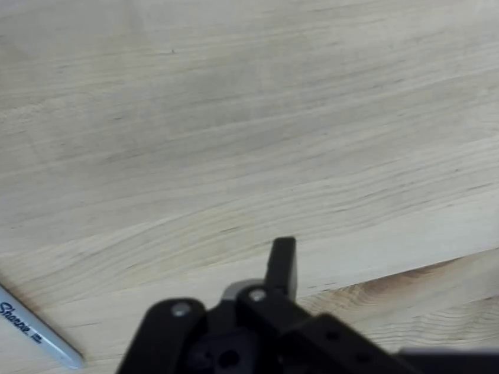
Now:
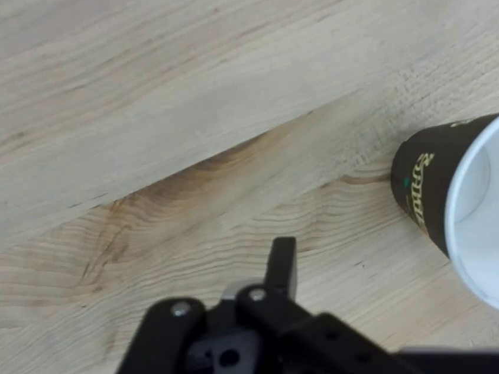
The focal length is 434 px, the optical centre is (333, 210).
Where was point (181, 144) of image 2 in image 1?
[399, 257]
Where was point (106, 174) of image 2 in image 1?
[340, 270]
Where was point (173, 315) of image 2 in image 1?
on the gripper
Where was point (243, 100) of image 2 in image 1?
[452, 234]
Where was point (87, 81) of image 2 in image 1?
[349, 207]
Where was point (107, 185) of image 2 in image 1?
[339, 277]
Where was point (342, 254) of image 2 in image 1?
[483, 345]
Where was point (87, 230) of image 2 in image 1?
[314, 304]
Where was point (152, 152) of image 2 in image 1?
[376, 260]
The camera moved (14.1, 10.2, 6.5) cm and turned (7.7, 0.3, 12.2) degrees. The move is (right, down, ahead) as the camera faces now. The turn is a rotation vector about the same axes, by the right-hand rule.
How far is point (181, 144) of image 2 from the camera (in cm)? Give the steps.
In image 1: (399, 257)
Lens distortion: small
Corrected for the turn = (399, 257) rotated by (-7.7, -0.3, -12.2) degrees = (413, 301)
Disparity in x = 413 - 181 = 232 px
Pixels from centre = 413 - 333 = 80 px
Depth = (focal length * move right - pixels from centre * move ahead) / disparity = (434 * 14.1 - 80 * 6.5) / 232 = (6119.4 - 520) / 232 = 5599.4 / 232 = 24.1 cm
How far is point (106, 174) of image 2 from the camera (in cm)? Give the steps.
In image 1: (340, 270)
Lens distortion: small
Corrected for the turn = (340, 270) rotated by (-7.7, -0.3, -12.2) degrees = (357, 328)
Disparity in x = 357 - 106 = 251 px
Pixels from centre = 357 - 333 = 24 px
Depth = (focal length * move right - pixels from centre * move ahead) / disparity = (434 * 14.1 - 24 * 6.5) / 251 = (6119.4 - 156) / 251 = 5963.4 / 251 = 23.8 cm
